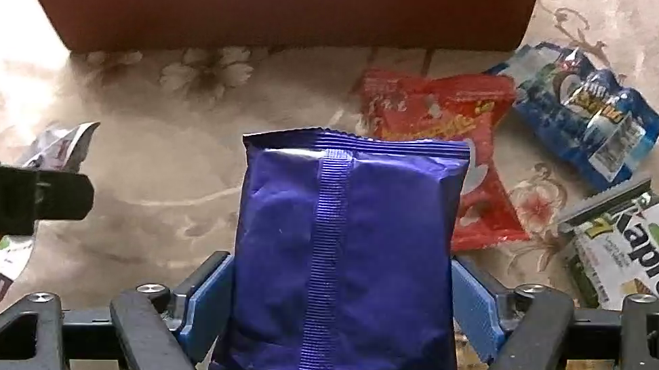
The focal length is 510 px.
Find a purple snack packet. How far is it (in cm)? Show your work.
Pixel: (347, 266)
Edge pixels: (229, 265), (450, 274)
Size in the image = sqrt((450 - 229)**2 + (274 - 265)**2) = 221 px
Actual size ~ 5.5 cm
Depth = focal length * actual size / size in the image = 510 * 5.5 / 221 = 12.7 cm
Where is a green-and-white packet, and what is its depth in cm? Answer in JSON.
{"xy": [645, 254], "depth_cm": 18.2}
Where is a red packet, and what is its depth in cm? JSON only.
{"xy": [435, 126], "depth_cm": 21.8}
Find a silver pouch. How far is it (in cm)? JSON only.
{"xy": [60, 145], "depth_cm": 17.8}
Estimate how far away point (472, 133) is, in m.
0.206
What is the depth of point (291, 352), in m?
0.112
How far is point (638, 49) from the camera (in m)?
0.266
